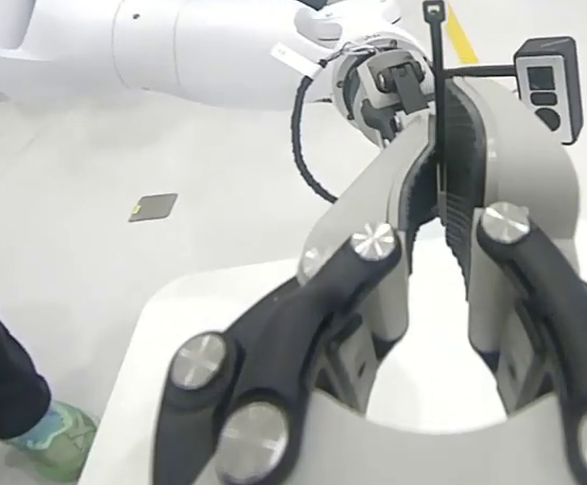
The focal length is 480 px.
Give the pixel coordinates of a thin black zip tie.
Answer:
(435, 85)

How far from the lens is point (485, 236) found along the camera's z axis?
0.081 metres

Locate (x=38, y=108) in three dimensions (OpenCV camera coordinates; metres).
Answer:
(-1.104, -0.643, 2.477)

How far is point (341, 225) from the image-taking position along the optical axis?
3.80 inches

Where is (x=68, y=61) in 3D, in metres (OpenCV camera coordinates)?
(-0.170, -0.145, 0.410)

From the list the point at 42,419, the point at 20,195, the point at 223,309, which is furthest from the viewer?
the point at 20,195

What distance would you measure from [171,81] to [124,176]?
169.6 centimetres

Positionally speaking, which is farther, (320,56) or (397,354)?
(397,354)

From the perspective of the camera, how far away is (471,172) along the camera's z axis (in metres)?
0.096

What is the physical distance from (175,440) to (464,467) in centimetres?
3.8

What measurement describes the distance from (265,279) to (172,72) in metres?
0.318

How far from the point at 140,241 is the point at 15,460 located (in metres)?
0.592

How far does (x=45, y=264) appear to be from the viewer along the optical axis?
178.2 centimetres

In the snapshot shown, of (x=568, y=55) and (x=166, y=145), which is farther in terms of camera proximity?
(x=166, y=145)

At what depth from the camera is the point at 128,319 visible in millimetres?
1571

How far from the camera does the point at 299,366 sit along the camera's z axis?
0.077 metres

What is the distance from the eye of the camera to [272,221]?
1.714m

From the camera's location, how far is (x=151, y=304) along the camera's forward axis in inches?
26.16
